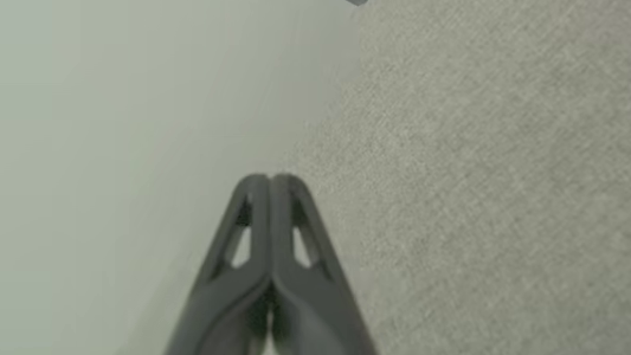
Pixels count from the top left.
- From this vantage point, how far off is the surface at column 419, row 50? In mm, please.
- The camera is 278 millimeters from the surface at column 419, row 50.
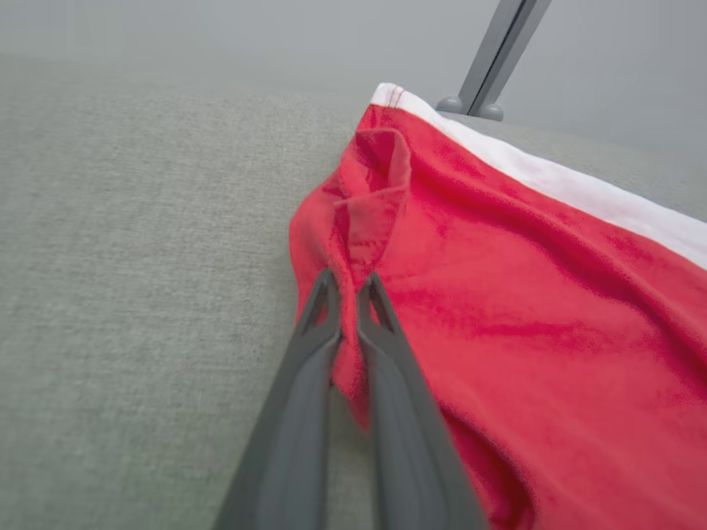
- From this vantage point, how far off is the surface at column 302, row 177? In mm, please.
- The camera is 182 millimeters from the surface at column 302, row 177.
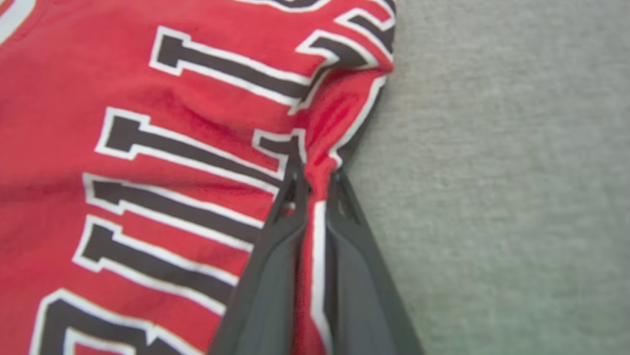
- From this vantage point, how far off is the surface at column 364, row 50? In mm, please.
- The camera is 87 millimeters from the surface at column 364, row 50.
